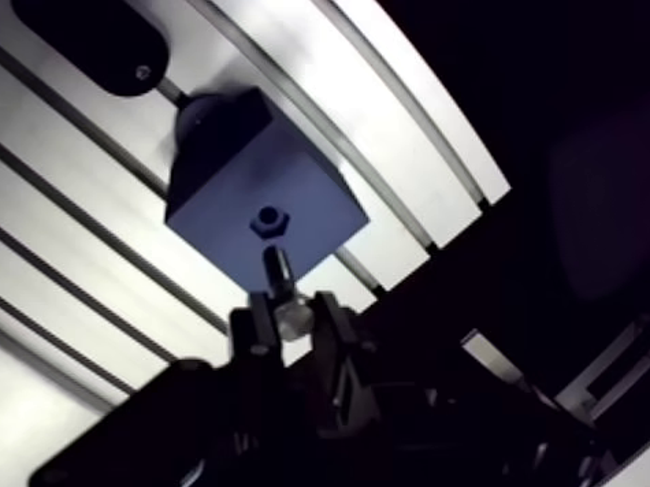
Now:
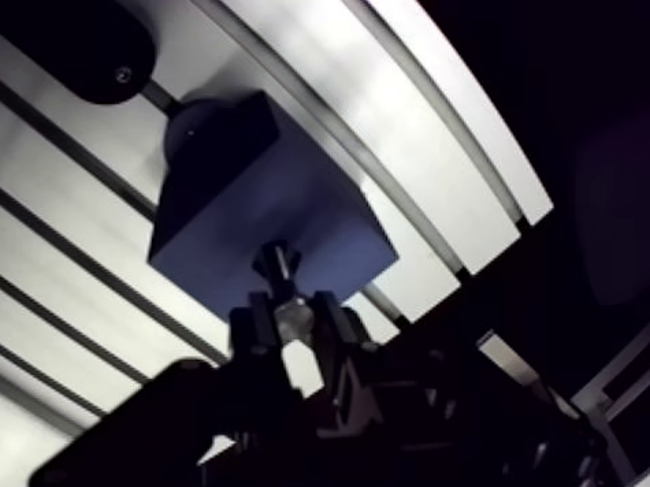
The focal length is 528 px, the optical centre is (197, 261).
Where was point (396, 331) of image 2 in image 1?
[373, 299]
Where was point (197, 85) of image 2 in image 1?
[203, 82]
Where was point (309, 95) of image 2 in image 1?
[296, 91]
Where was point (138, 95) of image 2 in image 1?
[154, 89]
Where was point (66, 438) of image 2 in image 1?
[77, 401]
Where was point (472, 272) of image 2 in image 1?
[440, 246]
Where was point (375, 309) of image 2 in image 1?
[354, 278]
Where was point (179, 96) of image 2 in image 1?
[188, 91]
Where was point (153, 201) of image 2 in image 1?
[165, 181]
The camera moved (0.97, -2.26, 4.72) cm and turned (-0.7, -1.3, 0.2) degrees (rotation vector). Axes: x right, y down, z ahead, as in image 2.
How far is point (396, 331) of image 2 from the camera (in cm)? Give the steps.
In image 1: (373, 299)
Lens distortion: too large to triangulate
Depth ≈ 31.7 cm
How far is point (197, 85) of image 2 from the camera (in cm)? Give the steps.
In image 1: (203, 82)
Lens distortion: too large to triangulate
Depth ≈ 24.0 cm
